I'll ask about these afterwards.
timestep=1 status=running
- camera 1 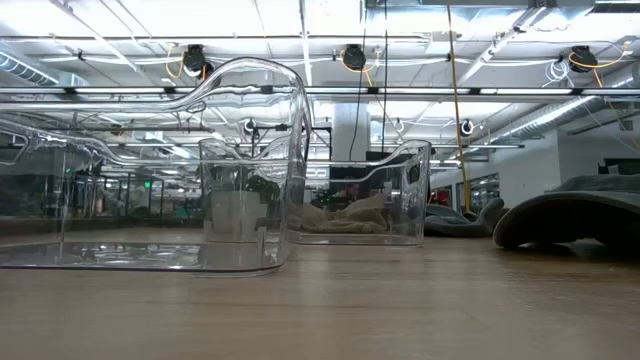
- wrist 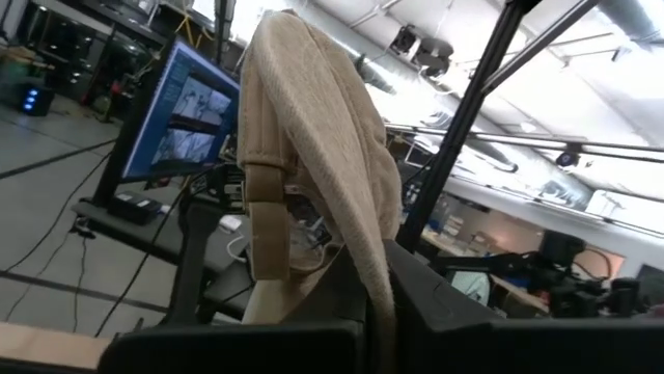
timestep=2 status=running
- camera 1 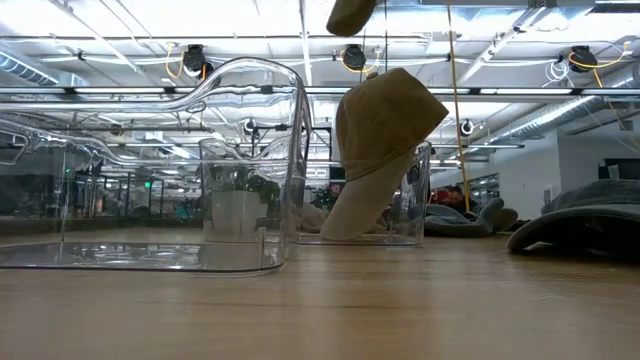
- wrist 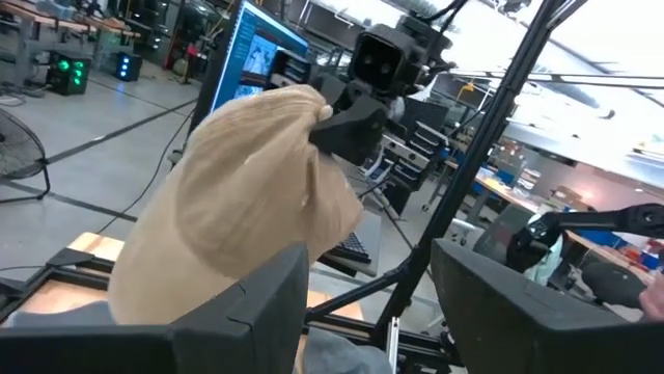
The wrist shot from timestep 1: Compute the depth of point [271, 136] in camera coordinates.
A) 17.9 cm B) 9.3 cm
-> B) 9.3 cm
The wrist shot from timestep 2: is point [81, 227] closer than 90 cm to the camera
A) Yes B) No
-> B) No
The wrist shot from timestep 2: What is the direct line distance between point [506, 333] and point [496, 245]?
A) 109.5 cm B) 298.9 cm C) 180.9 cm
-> B) 298.9 cm
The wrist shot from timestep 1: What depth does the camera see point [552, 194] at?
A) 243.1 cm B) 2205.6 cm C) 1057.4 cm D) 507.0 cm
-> D) 507.0 cm
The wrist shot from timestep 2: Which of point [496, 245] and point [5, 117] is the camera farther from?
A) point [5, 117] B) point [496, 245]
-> B) point [496, 245]
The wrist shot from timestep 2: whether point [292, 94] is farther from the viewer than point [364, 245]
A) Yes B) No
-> B) No
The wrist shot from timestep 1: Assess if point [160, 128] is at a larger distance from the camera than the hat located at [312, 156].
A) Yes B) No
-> A) Yes
